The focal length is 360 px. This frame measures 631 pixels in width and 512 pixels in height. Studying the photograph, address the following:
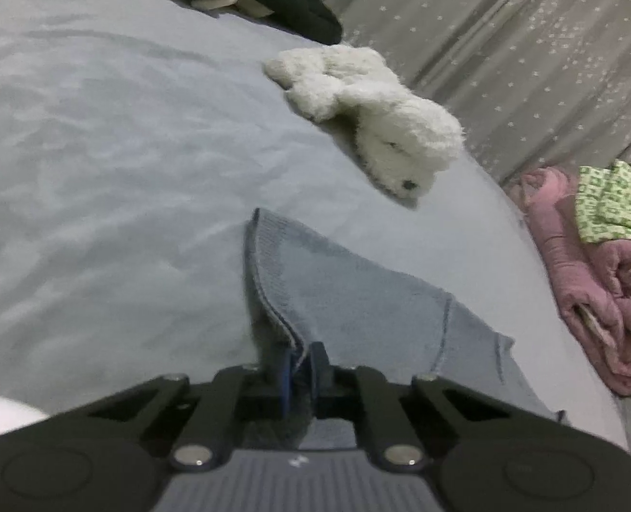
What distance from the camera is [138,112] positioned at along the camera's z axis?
209 millimetres

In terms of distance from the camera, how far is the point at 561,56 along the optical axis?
151.9 centimetres

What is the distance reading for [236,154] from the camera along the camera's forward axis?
0.25m

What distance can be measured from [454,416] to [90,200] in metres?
0.17

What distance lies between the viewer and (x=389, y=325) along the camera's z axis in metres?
0.23

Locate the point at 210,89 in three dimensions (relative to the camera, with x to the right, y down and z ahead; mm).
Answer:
(-93, -151, 290)

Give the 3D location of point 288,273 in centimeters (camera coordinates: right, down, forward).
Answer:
(-1.5, 1.0, 19.8)

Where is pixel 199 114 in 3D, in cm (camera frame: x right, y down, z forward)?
(-8.9, -11.1, 25.2)

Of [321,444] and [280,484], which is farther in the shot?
[321,444]

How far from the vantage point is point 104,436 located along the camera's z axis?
0.190 feet

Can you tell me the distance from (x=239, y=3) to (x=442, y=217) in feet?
1.87

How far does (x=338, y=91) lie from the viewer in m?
0.37

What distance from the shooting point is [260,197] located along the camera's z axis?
0.770 feet

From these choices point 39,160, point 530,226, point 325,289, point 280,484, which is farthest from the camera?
point 530,226

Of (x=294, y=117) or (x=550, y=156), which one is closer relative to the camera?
(x=294, y=117)

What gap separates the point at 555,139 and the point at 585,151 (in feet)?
0.73

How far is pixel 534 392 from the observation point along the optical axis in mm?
337

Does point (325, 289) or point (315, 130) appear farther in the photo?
point (315, 130)

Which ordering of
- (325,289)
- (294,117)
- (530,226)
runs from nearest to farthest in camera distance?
(325,289) < (294,117) < (530,226)

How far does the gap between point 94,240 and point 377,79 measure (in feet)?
1.28

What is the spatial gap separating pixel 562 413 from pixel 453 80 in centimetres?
202.4

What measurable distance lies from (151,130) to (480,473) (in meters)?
0.24

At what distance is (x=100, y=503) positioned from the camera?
0.131ft
